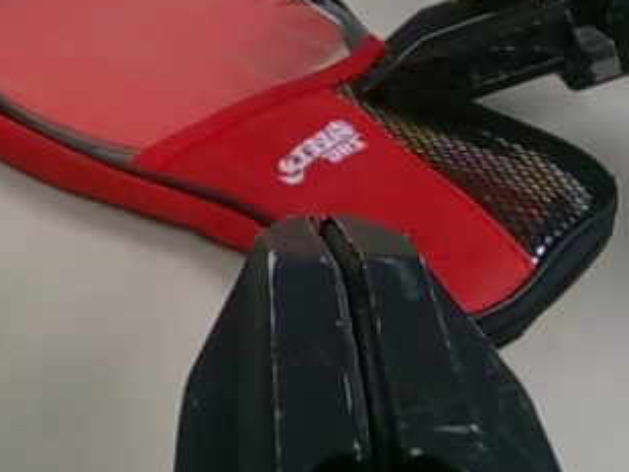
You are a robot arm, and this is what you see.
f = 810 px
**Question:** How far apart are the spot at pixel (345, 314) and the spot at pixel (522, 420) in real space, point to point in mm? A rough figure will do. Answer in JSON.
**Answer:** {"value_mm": 17}

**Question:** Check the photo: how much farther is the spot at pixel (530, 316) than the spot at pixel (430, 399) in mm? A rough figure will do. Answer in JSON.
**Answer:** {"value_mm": 196}

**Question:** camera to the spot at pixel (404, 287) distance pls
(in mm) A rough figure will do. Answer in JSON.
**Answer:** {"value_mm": 77}

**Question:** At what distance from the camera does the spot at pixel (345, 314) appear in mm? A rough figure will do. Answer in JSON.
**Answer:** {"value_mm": 73}

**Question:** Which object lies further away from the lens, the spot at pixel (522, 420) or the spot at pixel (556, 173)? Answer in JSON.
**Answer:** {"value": "spot at pixel (556, 173)"}

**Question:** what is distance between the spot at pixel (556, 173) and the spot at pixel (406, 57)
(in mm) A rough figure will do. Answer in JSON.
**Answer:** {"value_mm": 73}

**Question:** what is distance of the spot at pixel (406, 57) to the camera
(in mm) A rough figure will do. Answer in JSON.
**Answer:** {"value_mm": 321}

